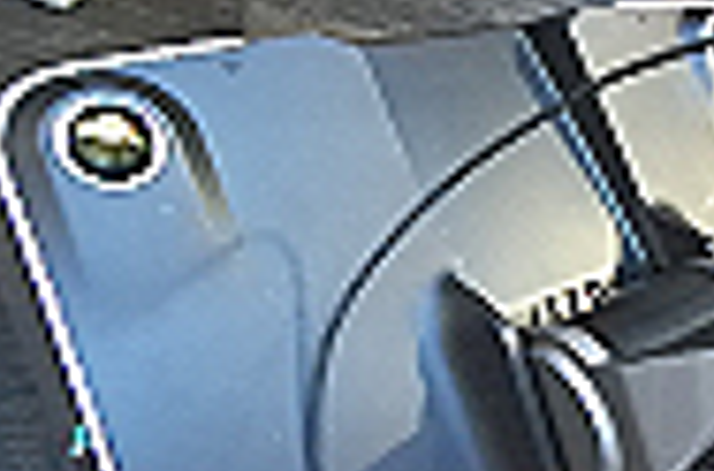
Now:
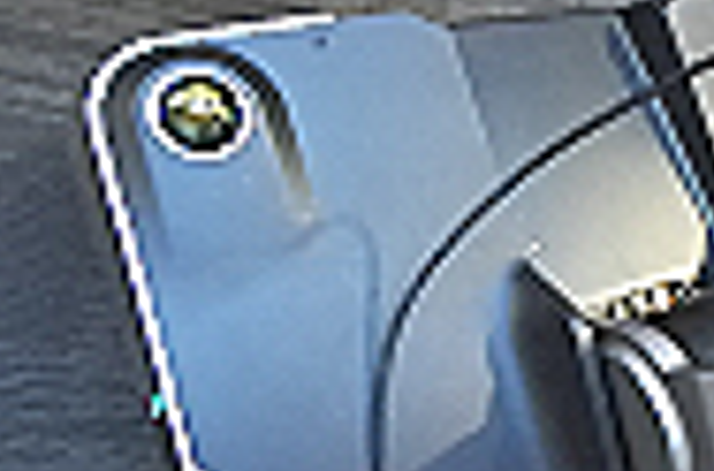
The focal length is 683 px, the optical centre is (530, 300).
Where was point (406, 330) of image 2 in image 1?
[337, 345]
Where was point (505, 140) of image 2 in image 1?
[423, 156]
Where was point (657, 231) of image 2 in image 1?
[573, 236]
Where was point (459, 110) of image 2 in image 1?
[376, 127]
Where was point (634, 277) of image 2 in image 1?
[554, 282]
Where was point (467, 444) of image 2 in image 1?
[401, 452]
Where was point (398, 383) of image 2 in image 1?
[333, 399]
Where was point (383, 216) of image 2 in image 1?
[306, 236]
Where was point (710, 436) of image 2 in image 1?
[636, 425]
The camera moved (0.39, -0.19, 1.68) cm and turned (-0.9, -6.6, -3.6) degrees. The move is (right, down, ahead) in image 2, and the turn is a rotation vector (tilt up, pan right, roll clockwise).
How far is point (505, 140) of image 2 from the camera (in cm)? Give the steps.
Same point in image 1: (423, 156)
Lens distortion: small
With the camera's turn undone = (423, 156) rotated by (0.9, 6.6, 3.6) degrees = (512, 142)
Shift in x = 512 − 505 = 7 px, too small to triangulate
Depth ≈ 51.2 cm
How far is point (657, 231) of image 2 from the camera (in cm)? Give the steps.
Same point in image 1: (573, 236)
Lens distortion: small
With the camera's turn undone = (573, 236) rotated by (0.9, 6.6, 3.6) degrees = (657, 230)
Shift in y = 230 − 231 = -1 px, too small to triangulate
Depth ≈ 54.3 cm
